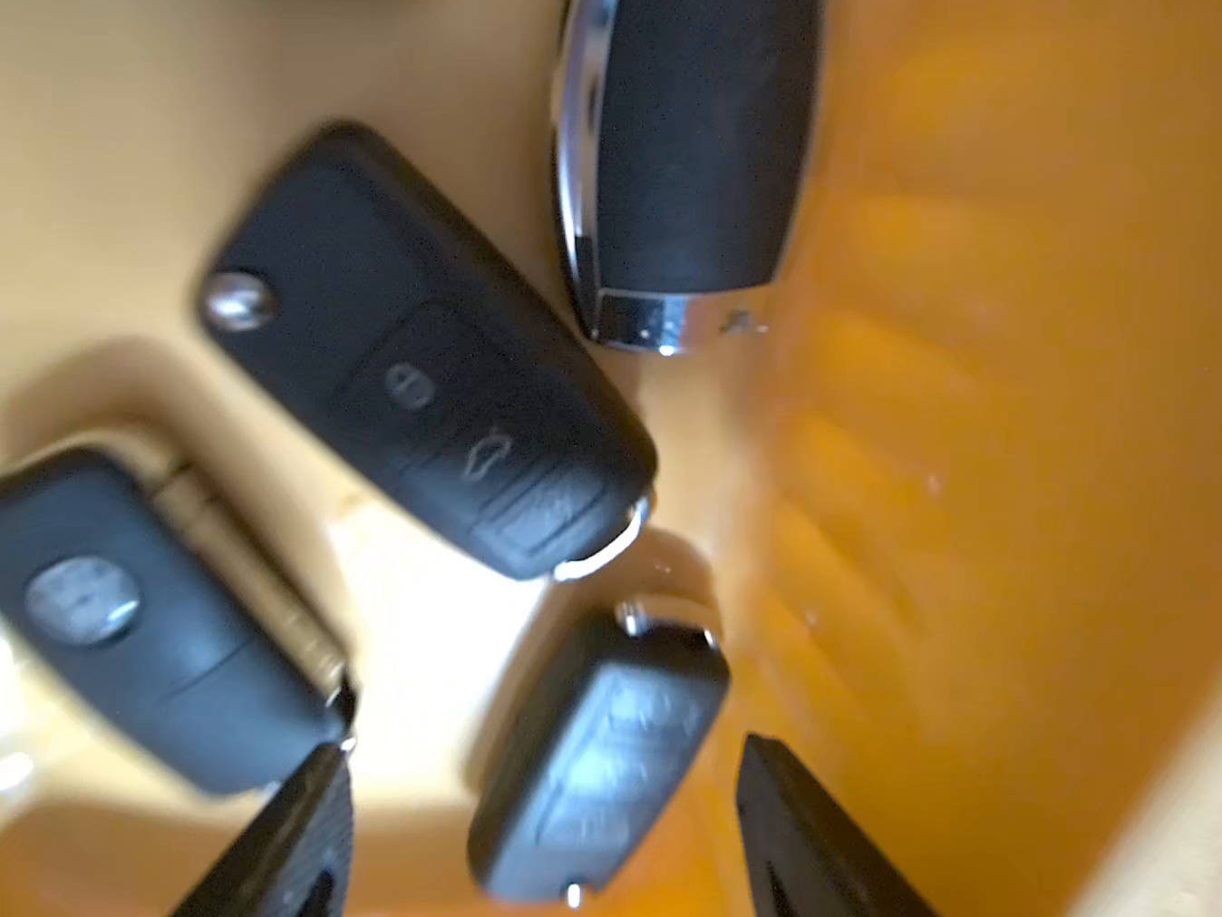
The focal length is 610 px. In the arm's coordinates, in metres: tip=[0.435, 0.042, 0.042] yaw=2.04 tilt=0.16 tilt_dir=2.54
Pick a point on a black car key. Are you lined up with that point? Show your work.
Black car key: at (596, 760)
Where the gripper would land: (516, 636)
Gap right in the image ≈ 0.014 m
Gap up in the image ≈ -0.019 m
Image right, in the arm's axes = (cos(yaw), sin(yaw)) = (cos(2.04), sin(2.04)) = (-0.452, 0.892)
Image up, in the arm's axes = (-sin(yaw), cos(yaw)) = (-0.892, -0.452)
Move = gap right * image right + gap up * image up = 0.014 * (-0.452, 0.892) + (-0.019) * (-0.892, -0.452) = (0.011, 0.021) m
Goal = tip + move = (0.435, 0.042) + (0.011, 0.021) = (0.446, 0.063) m
Length of the move = sqrt(0.011^2 + 0.021^2) = 0.024 m
Lined up (within 0.02 m)? 0.024 >= 0.02, so no
